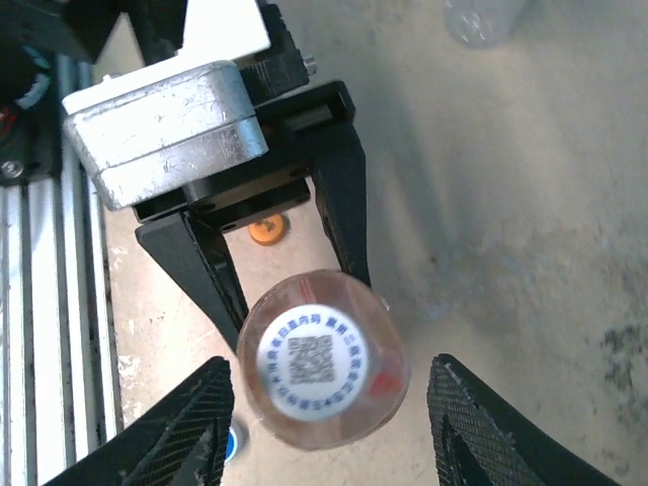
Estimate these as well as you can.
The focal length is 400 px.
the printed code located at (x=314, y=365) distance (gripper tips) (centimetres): 0.7
